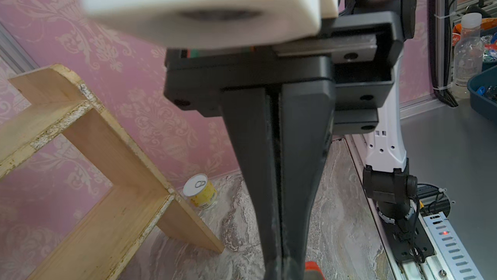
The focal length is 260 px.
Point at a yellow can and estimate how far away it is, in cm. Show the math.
Position in the image: (199, 190)
Edge pixels: (190, 178), (209, 206)
Size in the image = √((209 - 190)² + (206 - 178)²) = 34 px
Actual size ≈ 9.5 cm
Depth = focal length × actual size / size in the image = 260 × 9.5 / 34 = 72.6 cm
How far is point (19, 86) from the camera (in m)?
0.444
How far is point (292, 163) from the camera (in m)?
0.100
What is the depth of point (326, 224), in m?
0.583
